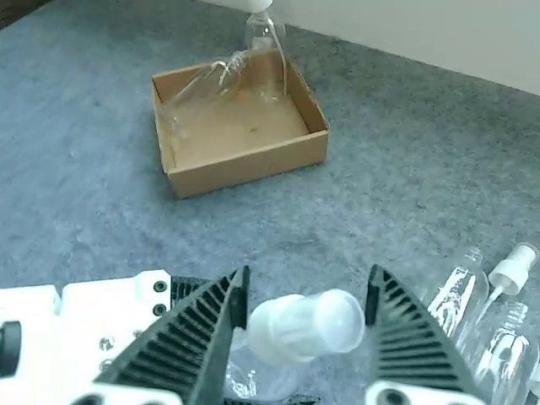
In this image, the depth of the cardboard box @ (254, 164) is roughly 35.4 centimeters.
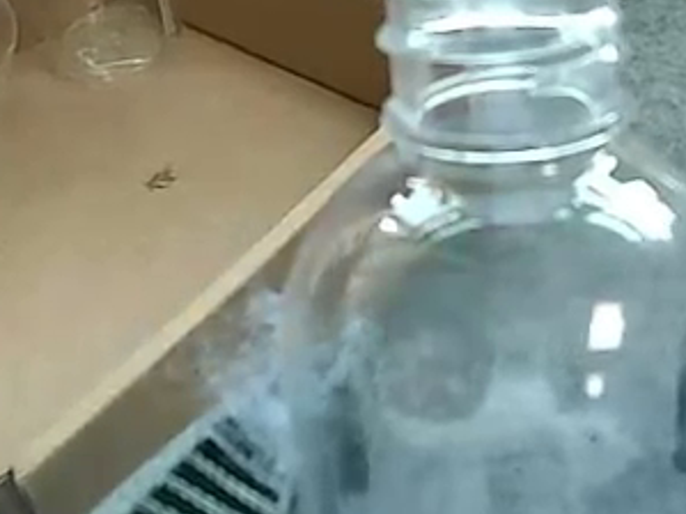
In this image, the depth of the spot at pixel (175, 278) is roughly 26.4 centimeters.
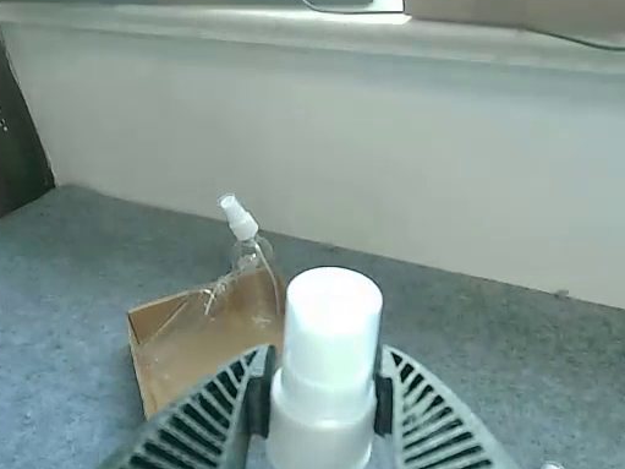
In this image, the depth of the spot at pixel (51, 290) is roughly 64.2 centimeters.
